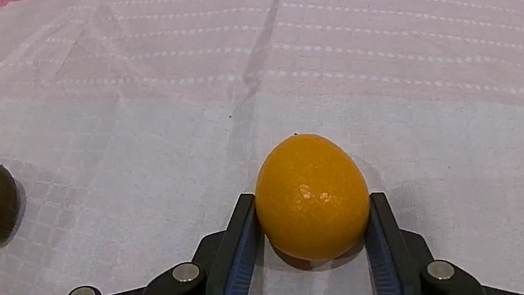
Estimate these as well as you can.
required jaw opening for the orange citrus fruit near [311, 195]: 3.5 cm
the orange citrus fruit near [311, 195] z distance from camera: 9.7 cm
